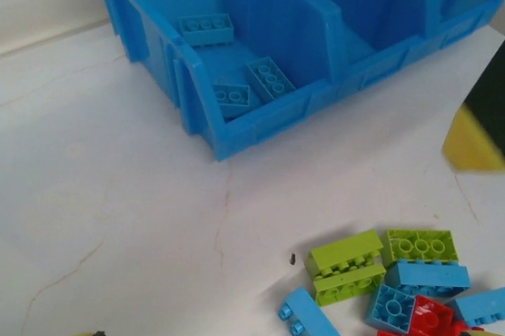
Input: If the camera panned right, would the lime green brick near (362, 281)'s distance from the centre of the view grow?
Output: no
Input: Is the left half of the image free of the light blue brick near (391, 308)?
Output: yes
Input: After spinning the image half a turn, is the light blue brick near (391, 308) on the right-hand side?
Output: no
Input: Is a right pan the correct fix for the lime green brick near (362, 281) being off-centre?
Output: yes
